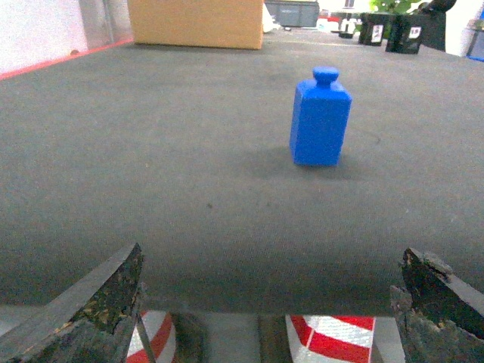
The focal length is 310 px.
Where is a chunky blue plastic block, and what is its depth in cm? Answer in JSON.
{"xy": [321, 100], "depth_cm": 27.2}
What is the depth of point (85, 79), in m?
0.605
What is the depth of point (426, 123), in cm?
43.5
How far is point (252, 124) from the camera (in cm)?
40.7
